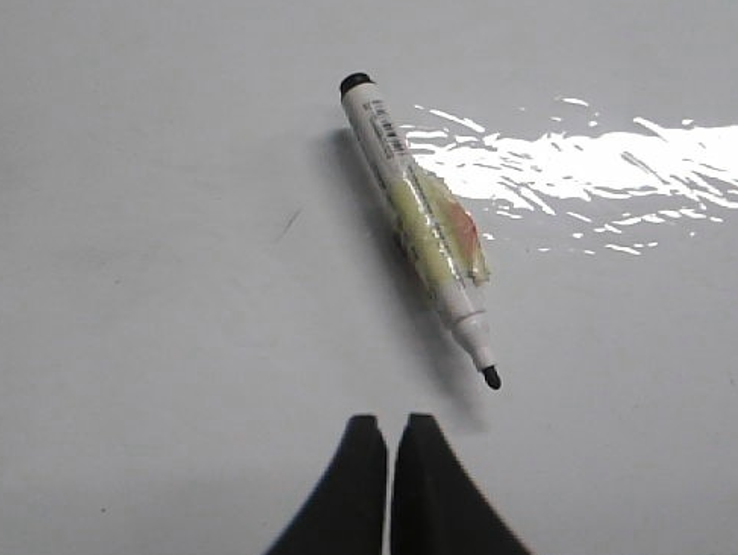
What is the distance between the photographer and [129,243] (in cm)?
28.5

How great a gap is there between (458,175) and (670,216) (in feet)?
0.278

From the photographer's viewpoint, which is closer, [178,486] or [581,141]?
[178,486]

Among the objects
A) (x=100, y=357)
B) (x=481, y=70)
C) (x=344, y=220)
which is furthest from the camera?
(x=481, y=70)

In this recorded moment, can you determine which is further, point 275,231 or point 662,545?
point 275,231

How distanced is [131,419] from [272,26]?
17.3 cm

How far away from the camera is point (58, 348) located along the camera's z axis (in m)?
0.269

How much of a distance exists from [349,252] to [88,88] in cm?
12.9

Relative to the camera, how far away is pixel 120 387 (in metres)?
0.265

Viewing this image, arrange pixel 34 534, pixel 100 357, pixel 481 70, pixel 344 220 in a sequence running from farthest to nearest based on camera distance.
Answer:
pixel 481 70, pixel 344 220, pixel 100 357, pixel 34 534

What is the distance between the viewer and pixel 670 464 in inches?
10.14

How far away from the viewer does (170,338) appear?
27.2cm

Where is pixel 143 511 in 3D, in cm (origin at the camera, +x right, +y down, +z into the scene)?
(-7.4, 7.6, 25.0)

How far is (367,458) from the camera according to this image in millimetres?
97

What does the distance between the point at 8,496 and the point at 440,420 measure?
14.4 centimetres

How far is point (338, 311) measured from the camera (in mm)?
277

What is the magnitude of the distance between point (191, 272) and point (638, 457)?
6.81 inches

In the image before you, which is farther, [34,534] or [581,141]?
[581,141]

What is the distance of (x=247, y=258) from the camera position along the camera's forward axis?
283 mm

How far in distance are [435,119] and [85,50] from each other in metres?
0.149

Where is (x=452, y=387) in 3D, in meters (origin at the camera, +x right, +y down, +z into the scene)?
(0.030, 0.039, 0.267)

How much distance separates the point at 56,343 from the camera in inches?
10.63

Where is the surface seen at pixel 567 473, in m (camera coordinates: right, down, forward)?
(0.068, 0.067, 0.256)
